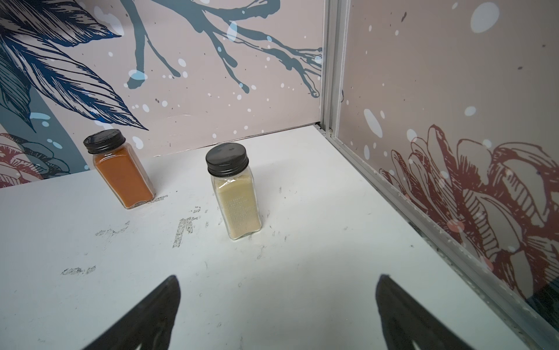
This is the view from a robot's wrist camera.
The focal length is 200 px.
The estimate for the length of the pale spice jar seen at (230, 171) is 0.106 metres.
